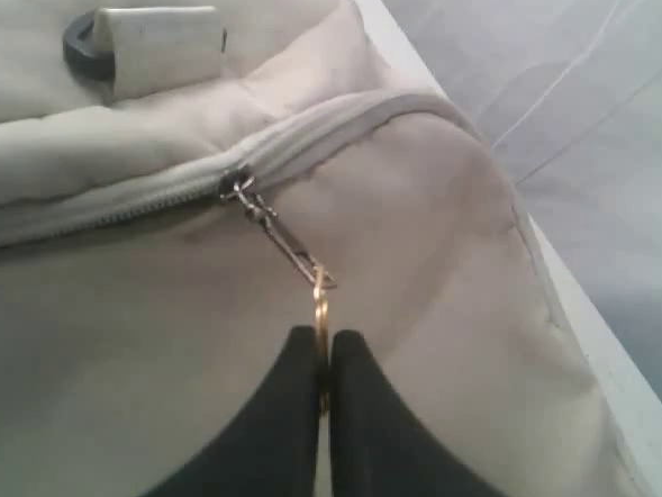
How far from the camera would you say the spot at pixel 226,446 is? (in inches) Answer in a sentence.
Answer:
The spot at pixel 226,446 sits about 2.9 inches away.
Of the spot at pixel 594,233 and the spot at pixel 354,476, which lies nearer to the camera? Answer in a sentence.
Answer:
The spot at pixel 354,476 is nearer.
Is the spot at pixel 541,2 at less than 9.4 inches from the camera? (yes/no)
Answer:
No.
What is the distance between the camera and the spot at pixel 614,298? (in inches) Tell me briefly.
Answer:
21.5 inches or so.
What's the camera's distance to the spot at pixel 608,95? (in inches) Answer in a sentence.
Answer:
It's about 19.2 inches away.
